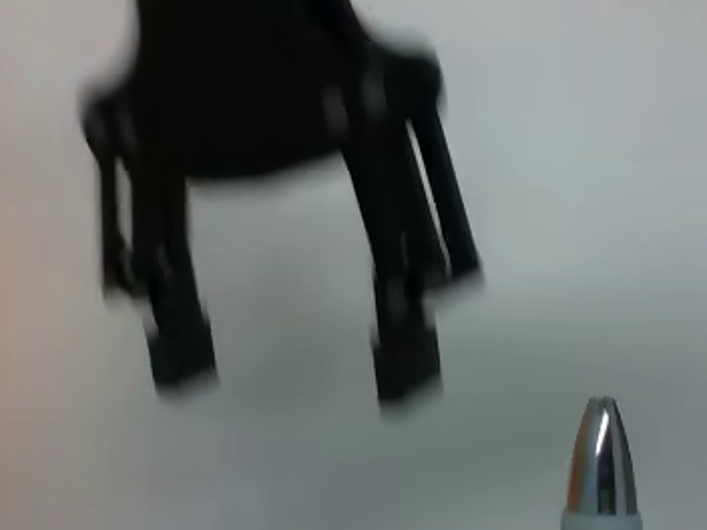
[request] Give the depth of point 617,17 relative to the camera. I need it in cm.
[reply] About 46.4 cm.
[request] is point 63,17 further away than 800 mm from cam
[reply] No.
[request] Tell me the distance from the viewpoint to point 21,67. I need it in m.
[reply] About 0.476 m.
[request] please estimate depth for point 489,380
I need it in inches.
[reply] About 15.7 in.
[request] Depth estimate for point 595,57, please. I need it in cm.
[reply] About 45.6 cm.
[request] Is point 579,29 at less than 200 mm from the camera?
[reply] No.
